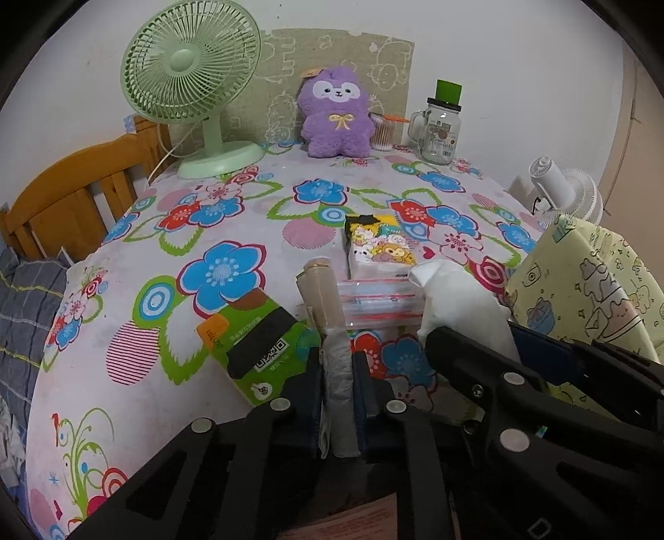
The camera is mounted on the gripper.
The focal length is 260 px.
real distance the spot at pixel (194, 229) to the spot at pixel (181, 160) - 0.354 meters
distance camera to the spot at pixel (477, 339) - 0.098 meters
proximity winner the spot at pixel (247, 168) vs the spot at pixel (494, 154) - The spot at pixel (247, 168)
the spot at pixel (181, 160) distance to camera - 0.449 meters
